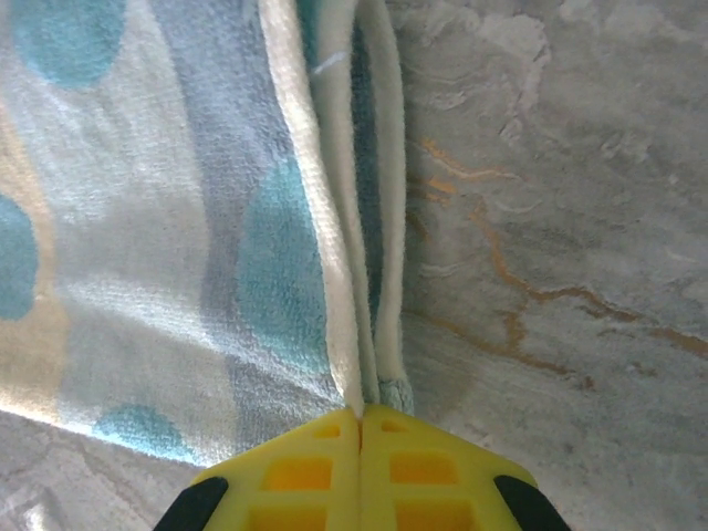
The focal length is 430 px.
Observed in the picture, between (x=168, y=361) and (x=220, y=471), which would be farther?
(x=168, y=361)

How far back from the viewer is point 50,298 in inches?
5.78

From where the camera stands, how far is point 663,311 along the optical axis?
3.11 inches

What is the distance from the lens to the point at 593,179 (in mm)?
80

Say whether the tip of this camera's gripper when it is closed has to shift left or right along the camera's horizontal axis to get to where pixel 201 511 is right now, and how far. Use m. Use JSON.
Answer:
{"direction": "left", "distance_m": 0.021}

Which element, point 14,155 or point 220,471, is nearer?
point 220,471

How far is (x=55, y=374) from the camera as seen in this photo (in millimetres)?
146

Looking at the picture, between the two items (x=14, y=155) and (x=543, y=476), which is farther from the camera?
(x=14, y=155)

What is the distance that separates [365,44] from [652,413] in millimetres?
94

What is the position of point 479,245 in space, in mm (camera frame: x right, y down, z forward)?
(26, -4, 91)

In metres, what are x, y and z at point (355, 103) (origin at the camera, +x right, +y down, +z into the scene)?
(0.000, -0.036, 0.095)

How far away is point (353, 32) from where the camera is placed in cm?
9.1

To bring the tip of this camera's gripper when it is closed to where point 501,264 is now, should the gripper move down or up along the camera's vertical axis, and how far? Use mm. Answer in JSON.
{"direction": "up", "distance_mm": 36}

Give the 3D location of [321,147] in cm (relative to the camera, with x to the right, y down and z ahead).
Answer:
(-0.7, -2.6, 9.4)

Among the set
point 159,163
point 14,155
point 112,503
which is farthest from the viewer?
point 112,503

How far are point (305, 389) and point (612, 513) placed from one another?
0.072 metres

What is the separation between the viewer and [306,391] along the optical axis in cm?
10.8

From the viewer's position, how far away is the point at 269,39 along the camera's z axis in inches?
3.73

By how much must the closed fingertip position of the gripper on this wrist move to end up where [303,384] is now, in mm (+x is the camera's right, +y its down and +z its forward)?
(-14, -6, 15)

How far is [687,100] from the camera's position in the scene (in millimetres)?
72

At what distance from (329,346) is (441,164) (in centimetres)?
4.6

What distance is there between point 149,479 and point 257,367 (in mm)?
80

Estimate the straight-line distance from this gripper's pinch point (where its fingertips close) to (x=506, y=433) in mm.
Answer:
33

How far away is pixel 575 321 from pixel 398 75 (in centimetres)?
6.2

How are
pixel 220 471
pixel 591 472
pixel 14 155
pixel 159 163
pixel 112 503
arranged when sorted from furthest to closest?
pixel 112 503 → pixel 14 155 → pixel 159 163 → pixel 591 472 → pixel 220 471

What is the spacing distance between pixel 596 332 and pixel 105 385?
14.2 cm

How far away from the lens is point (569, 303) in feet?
0.281
